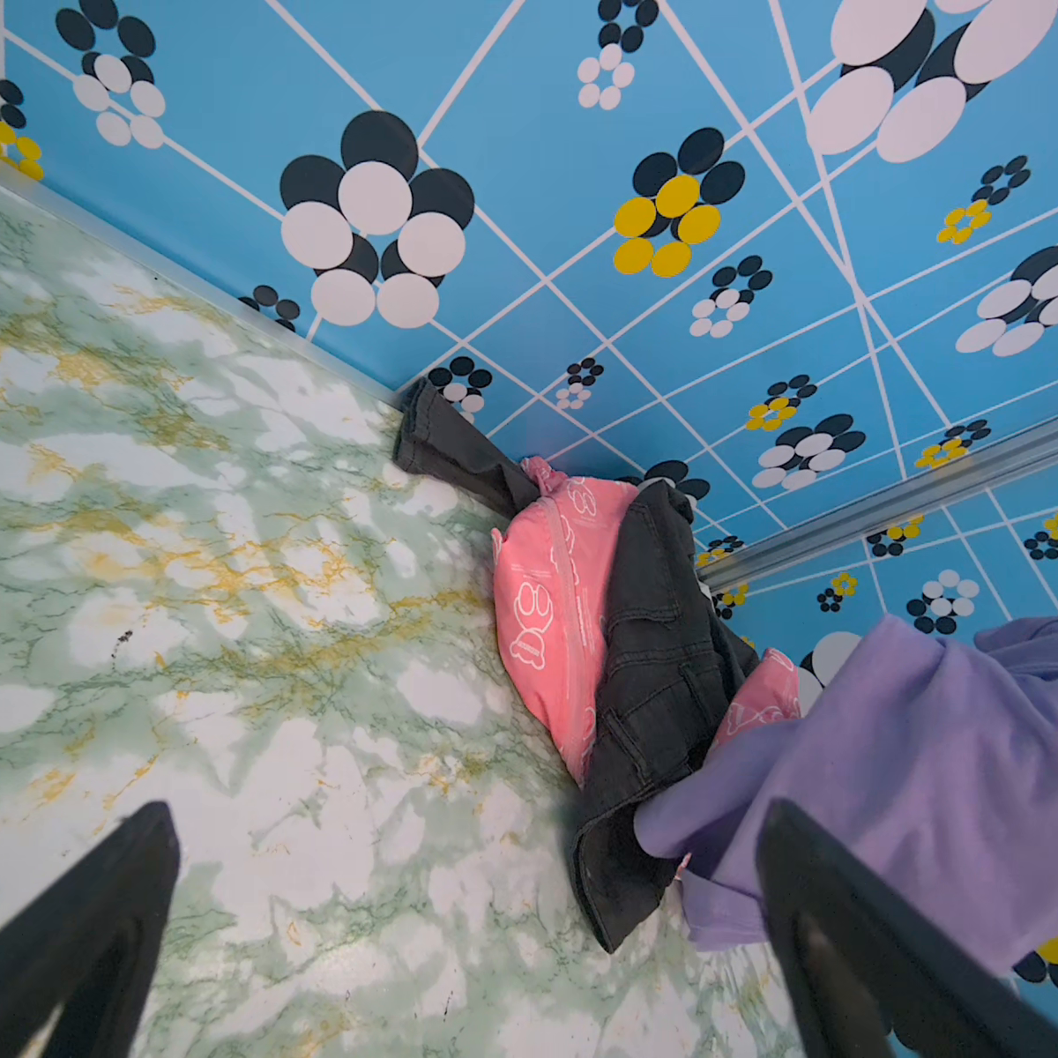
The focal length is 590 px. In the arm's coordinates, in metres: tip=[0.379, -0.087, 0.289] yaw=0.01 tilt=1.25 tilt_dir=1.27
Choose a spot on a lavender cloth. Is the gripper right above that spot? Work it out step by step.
Lavender cloth: at (988, 765)
Going straight down, the gripper lands at: (15, 935)
Offset right in the picture ≈ 0.373 m
Offset up in the picture ≈ 0.067 m
Picture right, in the arm's axes = (cos(yaw), sin(yaw)) = (cos(0.01), sin(0.01)) = (1.000, 0.010)
Picture up, in the arm's axes = (-sin(yaw), cos(yaw)) = (-0.010, 1.000)
Move = offset right × picture right + offset up × picture up = 0.373 × (1.000, 0.010) + 0.067 × (-0.010, 1.000) = (0.372, 0.071) m
Goal = tip + move = (0.379, -0.087) + (0.372, 0.071) = (0.751, -0.016) m
Distance to move = √(0.372² + 0.071²) = 0.379 m
Lined up (within 0.02 m)? 0.379 ≥ 0.02, so no
